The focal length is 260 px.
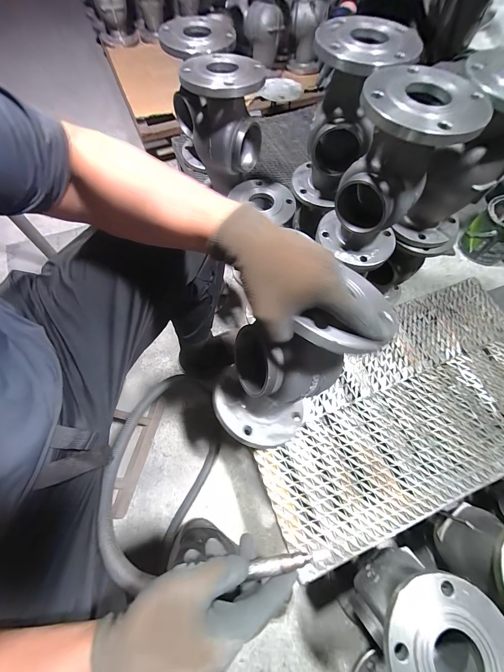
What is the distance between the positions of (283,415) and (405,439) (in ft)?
0.881

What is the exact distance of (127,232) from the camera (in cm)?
30.0

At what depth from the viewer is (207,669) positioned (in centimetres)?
21.1

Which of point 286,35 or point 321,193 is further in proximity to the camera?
point 286,35

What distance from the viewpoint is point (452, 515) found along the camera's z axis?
0.534 m

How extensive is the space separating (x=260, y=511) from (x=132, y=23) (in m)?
2.252

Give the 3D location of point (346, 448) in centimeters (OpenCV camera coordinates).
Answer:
(18.7, 22.4, 52.0)

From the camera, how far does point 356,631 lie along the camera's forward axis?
0.552 m

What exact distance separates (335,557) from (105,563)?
0.359 meters

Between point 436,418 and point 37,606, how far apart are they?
0.689 metres

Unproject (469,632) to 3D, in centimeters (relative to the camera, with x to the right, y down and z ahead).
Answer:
(29.4, 40.0, 35.3)

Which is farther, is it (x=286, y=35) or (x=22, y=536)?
(x=286, y=35)

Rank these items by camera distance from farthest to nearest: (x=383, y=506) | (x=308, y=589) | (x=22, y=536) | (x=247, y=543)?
(x=308, y=589) → (x=383, y=506) → (x=22, y=536) → (x=247, y=543)

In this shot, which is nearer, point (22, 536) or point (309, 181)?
point (22, 536)

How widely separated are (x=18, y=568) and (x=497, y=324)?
98.4cm

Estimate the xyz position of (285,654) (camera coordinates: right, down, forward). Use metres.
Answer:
(0.069, 0.662, 0.544)

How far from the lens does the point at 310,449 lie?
0.515m

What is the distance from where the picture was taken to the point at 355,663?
1.736 feet

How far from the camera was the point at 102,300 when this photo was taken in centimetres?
37.3

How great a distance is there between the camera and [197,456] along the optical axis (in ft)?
2.266

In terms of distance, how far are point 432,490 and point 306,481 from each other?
0.238m

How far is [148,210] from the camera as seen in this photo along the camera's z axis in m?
0.250

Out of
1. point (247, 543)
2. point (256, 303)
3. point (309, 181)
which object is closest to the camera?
point (256, 303)
